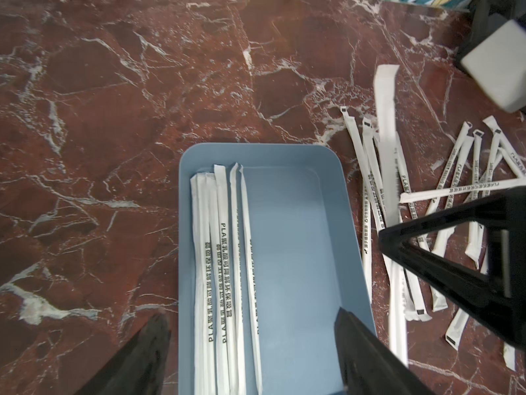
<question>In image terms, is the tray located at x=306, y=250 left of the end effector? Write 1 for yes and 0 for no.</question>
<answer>0</answer>
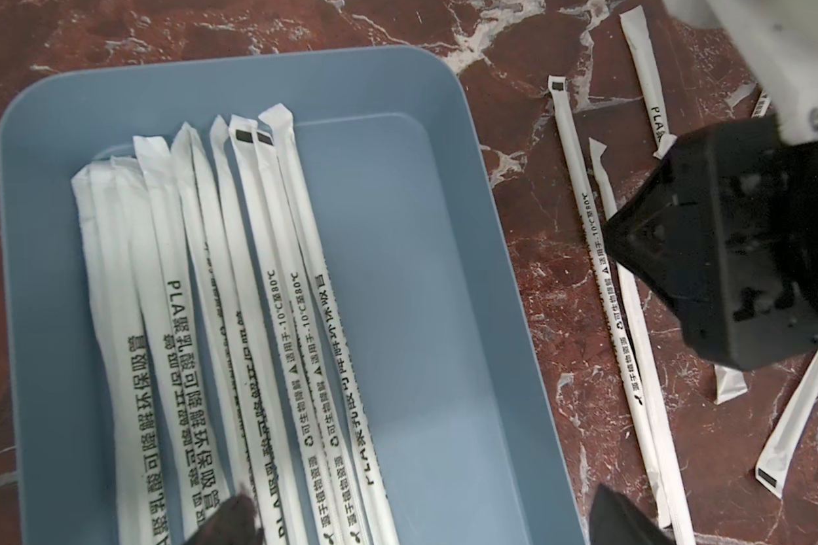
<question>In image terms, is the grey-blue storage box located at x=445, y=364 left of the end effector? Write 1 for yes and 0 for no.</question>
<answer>0</answer>
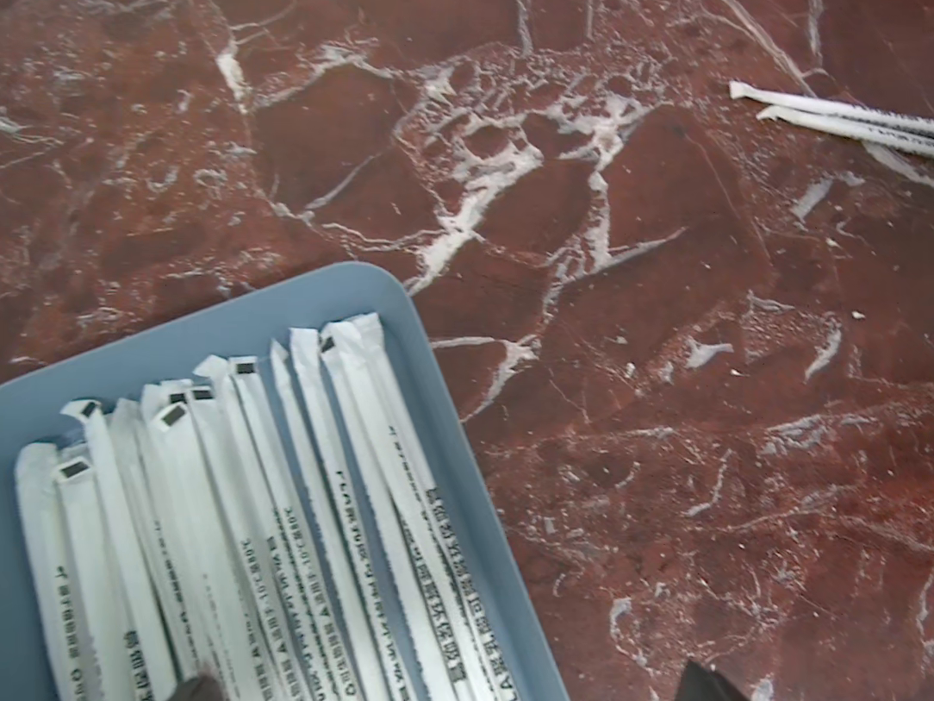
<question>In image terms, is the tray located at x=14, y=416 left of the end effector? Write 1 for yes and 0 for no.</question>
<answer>1</answer>
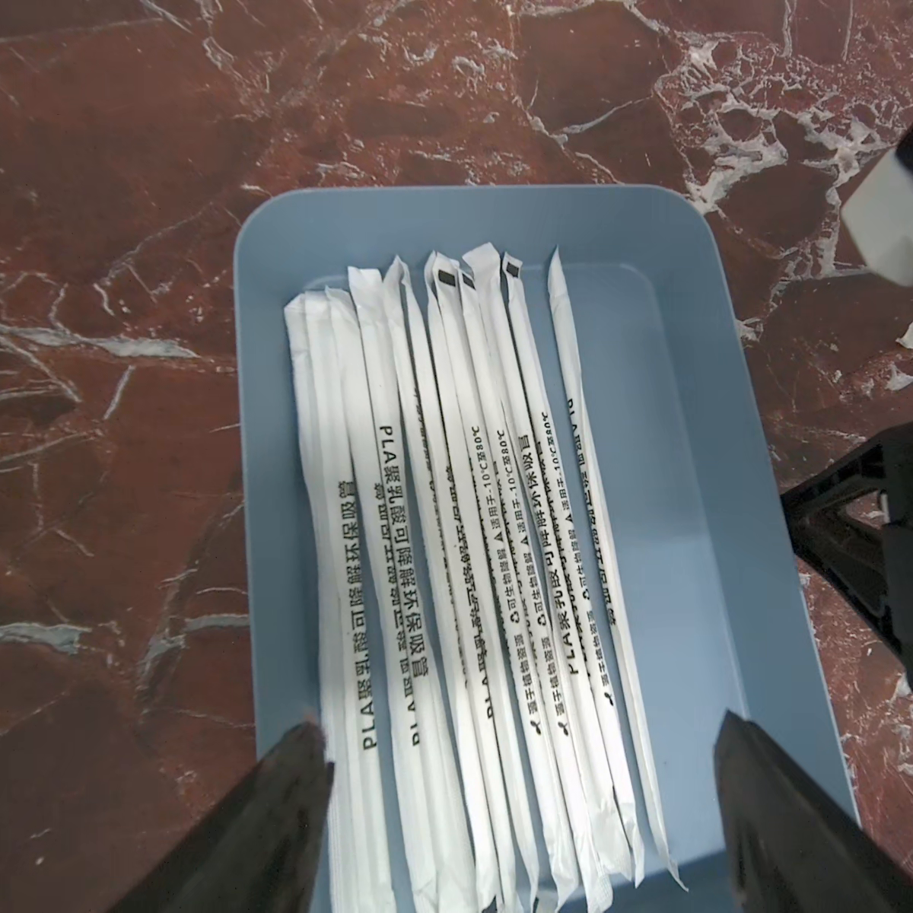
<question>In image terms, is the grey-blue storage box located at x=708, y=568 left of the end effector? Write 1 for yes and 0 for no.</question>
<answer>0</answer>
